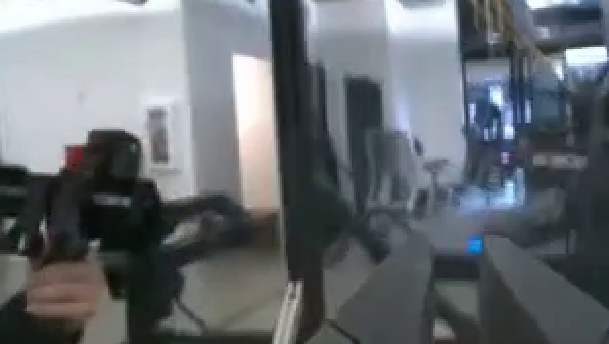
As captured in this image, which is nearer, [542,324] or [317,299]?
[542,324]

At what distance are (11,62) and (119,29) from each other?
0.797 meters

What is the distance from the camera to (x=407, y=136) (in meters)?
4.906

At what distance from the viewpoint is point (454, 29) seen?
4.788m

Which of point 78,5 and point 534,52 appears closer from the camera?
point 534,52

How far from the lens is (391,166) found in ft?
16.221

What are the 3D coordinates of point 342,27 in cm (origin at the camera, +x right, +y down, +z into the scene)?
(29.6, -107.2, 492.6)

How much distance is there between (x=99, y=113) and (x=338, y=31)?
1.834 metres

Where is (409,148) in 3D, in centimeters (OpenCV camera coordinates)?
(79.9, -17.6, 490.9)

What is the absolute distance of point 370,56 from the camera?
4913 mm

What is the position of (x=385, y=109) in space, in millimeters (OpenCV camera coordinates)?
(617, -466, 4923)

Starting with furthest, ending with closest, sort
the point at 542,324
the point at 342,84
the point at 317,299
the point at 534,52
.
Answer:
the point at 342,84, the point at 534,52, the point at 317,299, the point at 542,324

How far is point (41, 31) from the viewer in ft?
16.593

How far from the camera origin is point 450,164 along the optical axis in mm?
4855

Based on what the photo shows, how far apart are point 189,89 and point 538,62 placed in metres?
2.562

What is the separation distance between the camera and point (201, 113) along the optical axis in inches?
199.36

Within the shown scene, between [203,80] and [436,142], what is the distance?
1.786m

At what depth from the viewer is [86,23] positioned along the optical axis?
5071 millimetres

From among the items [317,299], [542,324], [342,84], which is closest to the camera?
[542,324]

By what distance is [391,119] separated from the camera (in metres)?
4.920

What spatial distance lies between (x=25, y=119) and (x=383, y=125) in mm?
2596

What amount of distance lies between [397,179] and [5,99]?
2.889 metres

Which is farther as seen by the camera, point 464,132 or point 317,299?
point 464,132
